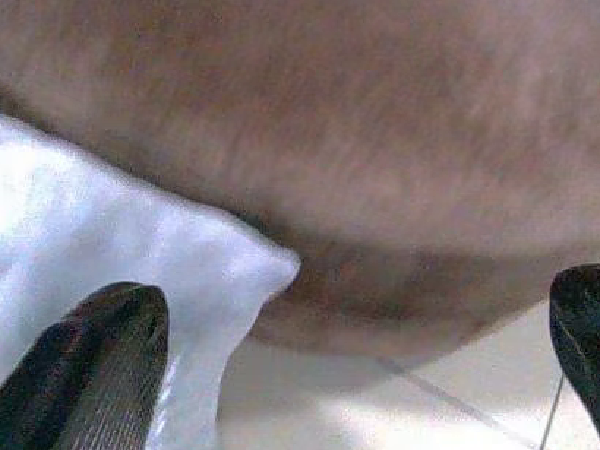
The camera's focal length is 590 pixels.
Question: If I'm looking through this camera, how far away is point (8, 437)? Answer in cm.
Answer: 6.1 cm

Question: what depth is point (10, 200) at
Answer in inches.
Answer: 12.9 in

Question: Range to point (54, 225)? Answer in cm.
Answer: 32.3 cm

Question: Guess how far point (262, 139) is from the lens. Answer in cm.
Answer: 36.0 cm

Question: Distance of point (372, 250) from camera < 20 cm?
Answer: no

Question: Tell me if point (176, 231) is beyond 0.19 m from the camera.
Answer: yes

